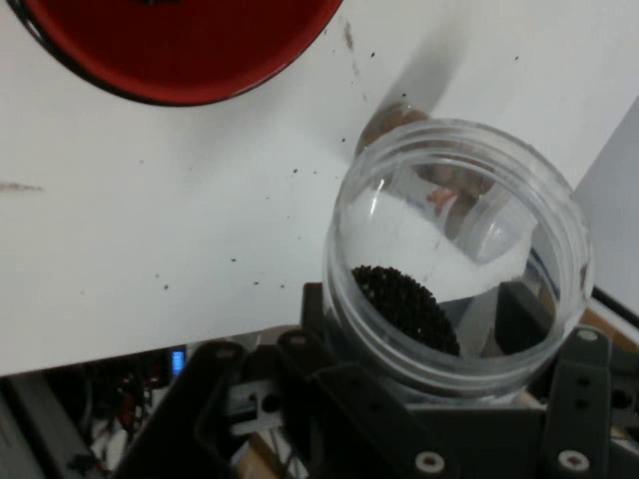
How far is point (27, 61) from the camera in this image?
252mm

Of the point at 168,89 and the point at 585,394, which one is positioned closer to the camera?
the point at 585,394

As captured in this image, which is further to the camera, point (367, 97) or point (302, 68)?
point (367, 97)

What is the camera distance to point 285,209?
0.425 metres

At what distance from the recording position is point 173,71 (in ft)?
0.784

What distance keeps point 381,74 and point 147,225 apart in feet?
0.611

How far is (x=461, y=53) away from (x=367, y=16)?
120 mm

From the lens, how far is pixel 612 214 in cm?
109.7

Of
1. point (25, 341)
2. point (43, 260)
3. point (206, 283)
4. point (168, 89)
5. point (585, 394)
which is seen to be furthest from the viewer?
point (206, 283)

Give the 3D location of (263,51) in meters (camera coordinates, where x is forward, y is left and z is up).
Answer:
(0.259, 0.025, 0.080)

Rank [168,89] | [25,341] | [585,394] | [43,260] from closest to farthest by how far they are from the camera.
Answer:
[585,394]
[168,89]
[43,260]
[25,341]

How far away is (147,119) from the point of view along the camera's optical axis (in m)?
0.307

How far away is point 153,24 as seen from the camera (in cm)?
25.1

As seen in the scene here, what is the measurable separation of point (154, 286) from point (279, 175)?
0.353 ft

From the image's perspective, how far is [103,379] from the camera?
2.403ft

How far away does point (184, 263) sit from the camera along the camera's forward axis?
1.272 feet

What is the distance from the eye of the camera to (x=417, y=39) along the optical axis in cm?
41.6

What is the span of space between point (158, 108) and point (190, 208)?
0.073 m

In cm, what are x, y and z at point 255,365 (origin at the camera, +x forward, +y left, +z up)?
(14.1, 1.5, -3.0)

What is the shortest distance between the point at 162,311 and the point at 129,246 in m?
0.068

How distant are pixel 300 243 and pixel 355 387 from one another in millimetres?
351

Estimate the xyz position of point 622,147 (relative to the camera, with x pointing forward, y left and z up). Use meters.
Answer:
(1.054, -0.522, 0.159)

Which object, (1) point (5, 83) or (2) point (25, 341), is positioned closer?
(1) point (5, 83)
